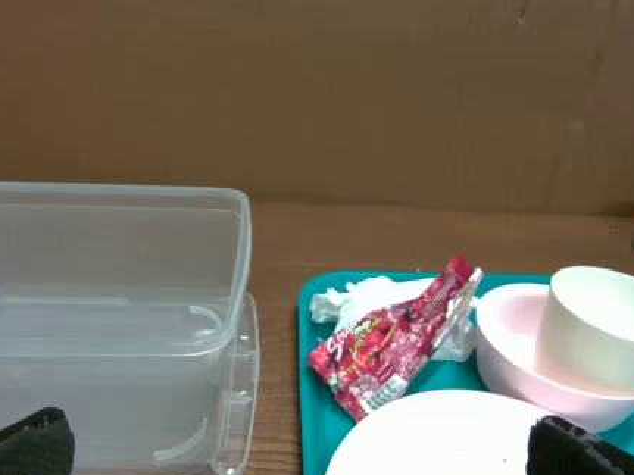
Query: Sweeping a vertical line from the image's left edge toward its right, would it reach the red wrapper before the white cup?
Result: yes
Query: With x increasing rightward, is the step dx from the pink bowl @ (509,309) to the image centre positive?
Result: no
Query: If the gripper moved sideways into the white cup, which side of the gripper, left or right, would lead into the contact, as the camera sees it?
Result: right
